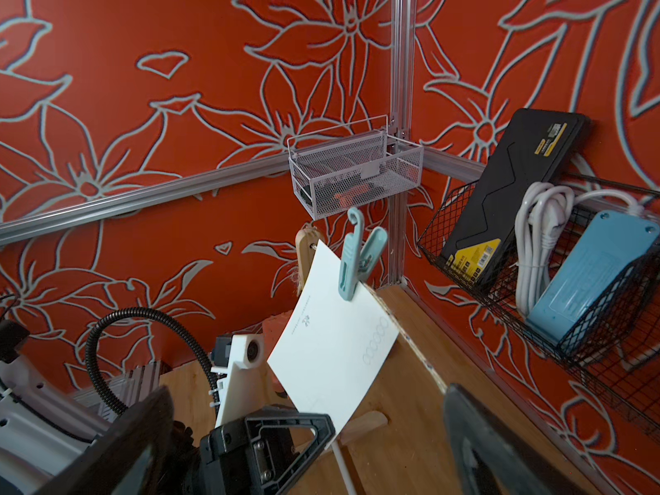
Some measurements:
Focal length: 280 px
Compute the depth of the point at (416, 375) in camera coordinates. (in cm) 64 centimetres.
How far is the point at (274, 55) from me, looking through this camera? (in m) 0.53 metres.
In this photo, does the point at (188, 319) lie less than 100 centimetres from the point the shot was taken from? Yes.
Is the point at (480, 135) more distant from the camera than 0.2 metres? Yes.
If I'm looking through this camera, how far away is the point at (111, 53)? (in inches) 17 inches.
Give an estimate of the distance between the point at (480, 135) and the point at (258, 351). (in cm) 50 centimetres.
